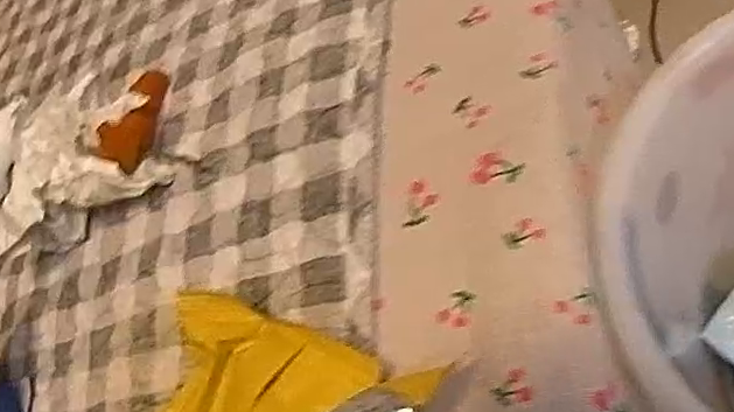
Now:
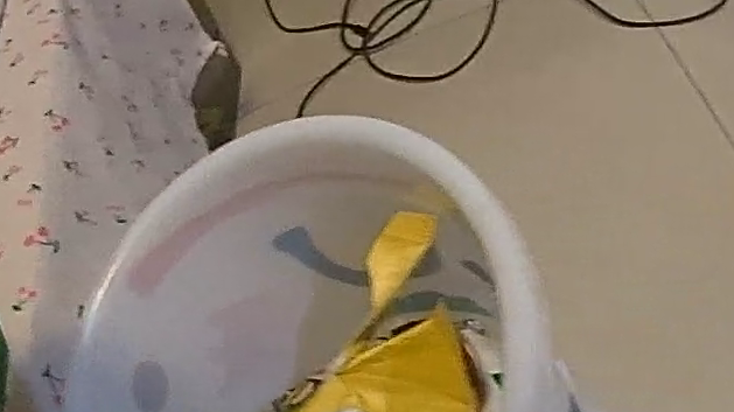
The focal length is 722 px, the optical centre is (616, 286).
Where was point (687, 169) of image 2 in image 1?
out of view
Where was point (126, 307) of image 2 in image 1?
[681, 108]
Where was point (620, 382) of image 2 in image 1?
out of view
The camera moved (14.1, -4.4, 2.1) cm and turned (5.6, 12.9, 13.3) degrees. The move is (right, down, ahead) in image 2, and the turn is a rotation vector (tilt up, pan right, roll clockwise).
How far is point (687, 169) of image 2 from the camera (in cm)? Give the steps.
In image 1: out of view, so can't triangulate
Depth ≈ 57.1 cm
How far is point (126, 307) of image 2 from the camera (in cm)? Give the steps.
In image 1: (681, 108)
Lens distortion: too large to triangulate
Depth ≈ 22.8 cm
